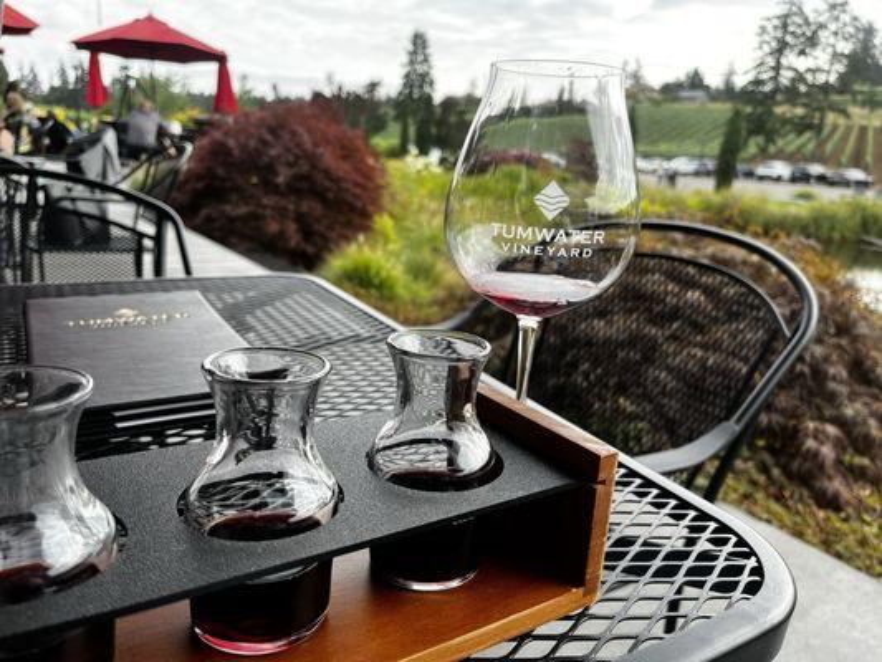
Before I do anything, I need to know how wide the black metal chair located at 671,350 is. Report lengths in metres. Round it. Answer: Approx. 0.49 metres
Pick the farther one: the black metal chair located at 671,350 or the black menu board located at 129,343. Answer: The black metal chair
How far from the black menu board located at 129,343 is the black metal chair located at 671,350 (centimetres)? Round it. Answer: Approx. 90 centimetres
